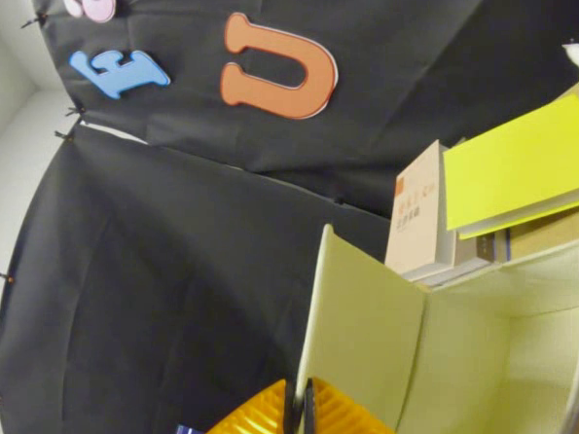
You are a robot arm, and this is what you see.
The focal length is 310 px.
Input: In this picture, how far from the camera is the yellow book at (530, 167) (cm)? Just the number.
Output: 32.9
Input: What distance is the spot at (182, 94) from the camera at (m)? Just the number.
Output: 0.777
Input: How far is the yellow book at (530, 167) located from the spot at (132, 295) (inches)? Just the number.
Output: 39.2
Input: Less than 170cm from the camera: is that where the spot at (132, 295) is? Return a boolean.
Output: True
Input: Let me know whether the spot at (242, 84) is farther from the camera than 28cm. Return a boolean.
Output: True
